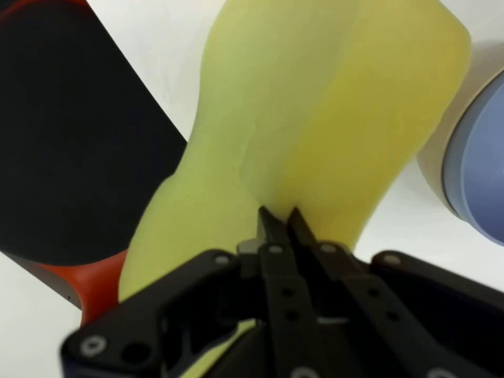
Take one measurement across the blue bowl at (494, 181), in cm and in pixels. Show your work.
True span ≈ 12.3 cm
Edge pixels: (494, 79), (494, 241)
Span in pixels = 241 - 79 = 162 px
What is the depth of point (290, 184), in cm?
15.4
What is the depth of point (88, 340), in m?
0.086
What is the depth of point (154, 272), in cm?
21.2
